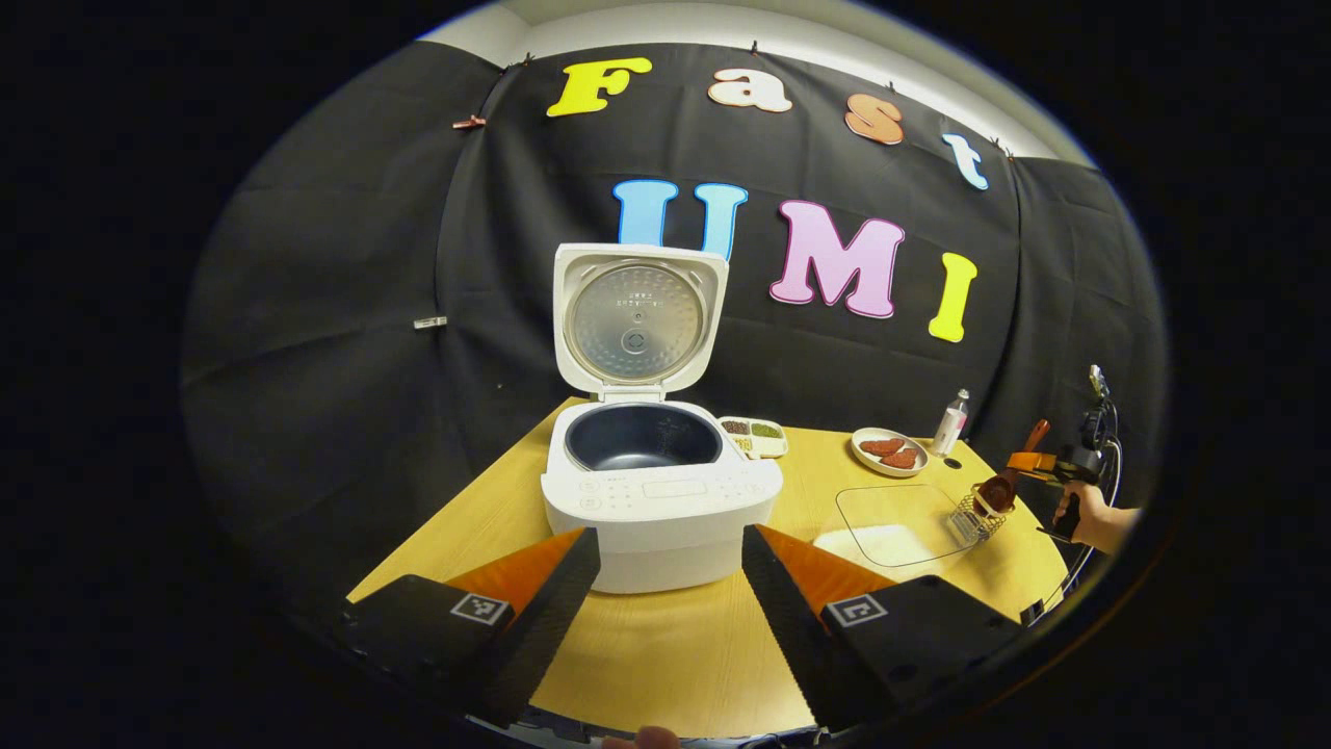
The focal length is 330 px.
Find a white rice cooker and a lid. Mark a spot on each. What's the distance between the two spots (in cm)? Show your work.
White rice cooker: pixel (649, 480), depth ≈ 27.8 cm
Lid: pixel (640, 292), depth ≈ 42.0 cm
Difference across the image ≈ 23.0 cm
Depth difference = 42.0 - 27.8 = 14.2 cm
Straight-line distance = √(difference across the image² + depth difference²) = √(23.0² + 14.2²) = 27.0 cm
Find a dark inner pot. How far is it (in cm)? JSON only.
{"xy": [630, 435], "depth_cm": 51.6}
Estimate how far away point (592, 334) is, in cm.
44.5
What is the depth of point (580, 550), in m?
0.123
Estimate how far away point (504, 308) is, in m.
0.809
